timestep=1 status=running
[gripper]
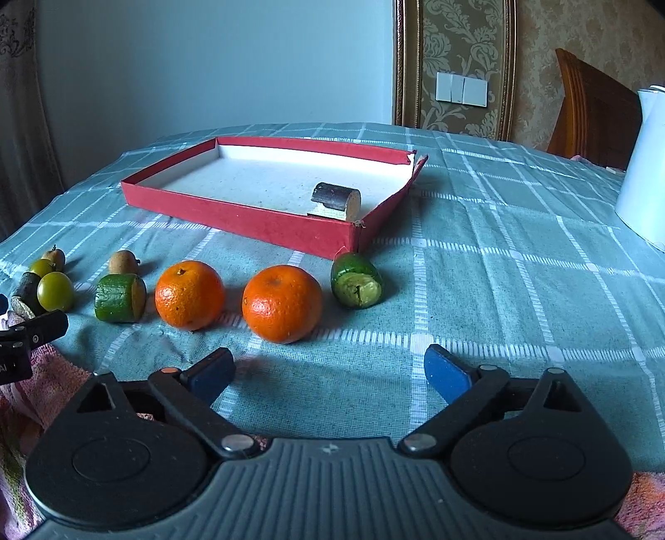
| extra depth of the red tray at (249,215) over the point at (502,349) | 7.5 centimetres |
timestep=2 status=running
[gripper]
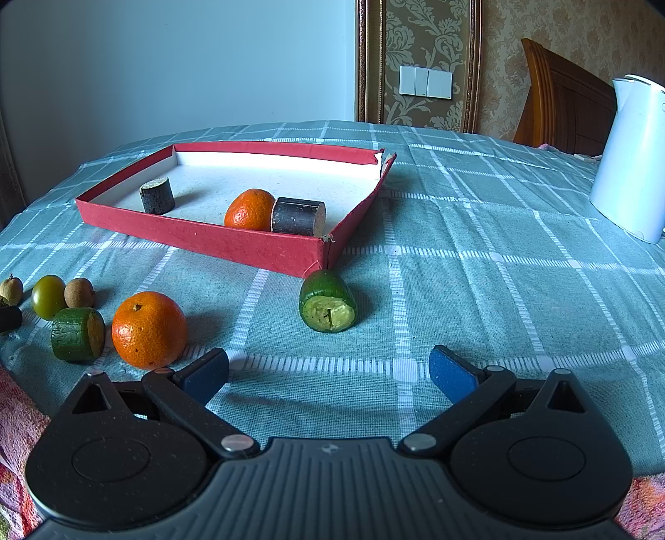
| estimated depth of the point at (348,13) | 64.4 centimetres |
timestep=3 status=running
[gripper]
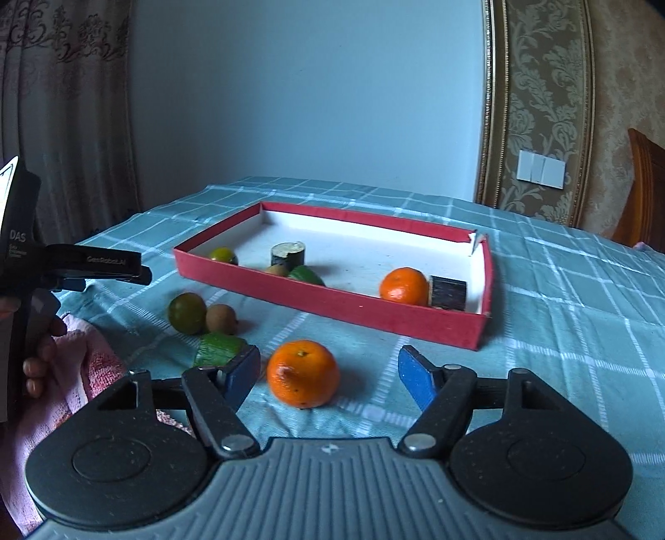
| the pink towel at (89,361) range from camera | 17.7 centimetres |
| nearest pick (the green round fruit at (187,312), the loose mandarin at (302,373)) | The loose mandarin |
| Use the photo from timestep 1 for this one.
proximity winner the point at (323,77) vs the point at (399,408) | The point at (399,408) |
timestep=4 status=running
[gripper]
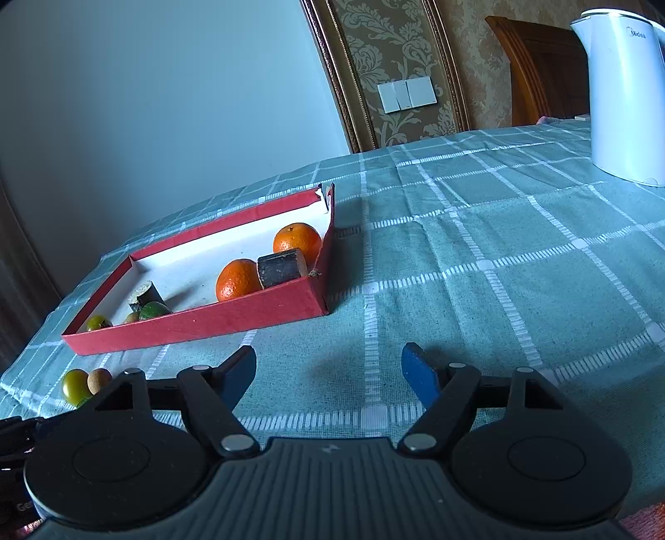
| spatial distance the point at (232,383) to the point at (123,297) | 36.4 centimetres |
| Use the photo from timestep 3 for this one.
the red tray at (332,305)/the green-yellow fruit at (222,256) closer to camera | The red tray |
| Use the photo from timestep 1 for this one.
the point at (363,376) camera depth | 15.2 centimetres |
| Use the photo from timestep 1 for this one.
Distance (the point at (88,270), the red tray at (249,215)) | 17.3 centimetres |
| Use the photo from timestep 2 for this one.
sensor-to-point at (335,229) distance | 19.6 centimetres |
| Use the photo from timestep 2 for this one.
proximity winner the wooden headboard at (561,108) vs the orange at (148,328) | The orange |
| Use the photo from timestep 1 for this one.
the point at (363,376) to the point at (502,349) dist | 8.3 centimetres |
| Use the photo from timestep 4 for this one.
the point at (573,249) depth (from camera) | 18.7 centimetres |
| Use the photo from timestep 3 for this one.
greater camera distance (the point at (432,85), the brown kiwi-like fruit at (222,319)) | The point at (432,85) |
